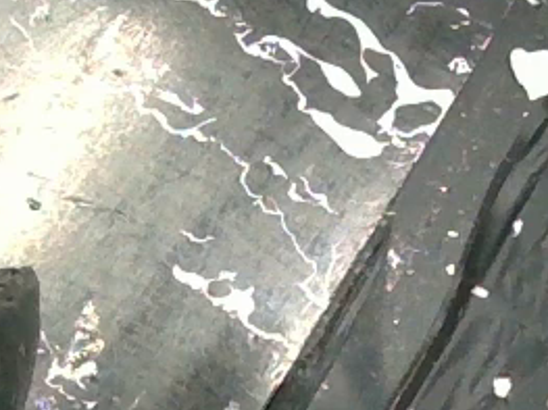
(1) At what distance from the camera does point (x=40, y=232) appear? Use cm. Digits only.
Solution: 26.1
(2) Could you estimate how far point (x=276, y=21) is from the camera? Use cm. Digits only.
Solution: 29.0
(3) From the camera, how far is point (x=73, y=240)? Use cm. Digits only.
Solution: 26.3
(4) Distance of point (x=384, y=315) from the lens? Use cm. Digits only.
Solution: 28.8
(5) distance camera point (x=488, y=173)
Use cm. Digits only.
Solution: 30.3
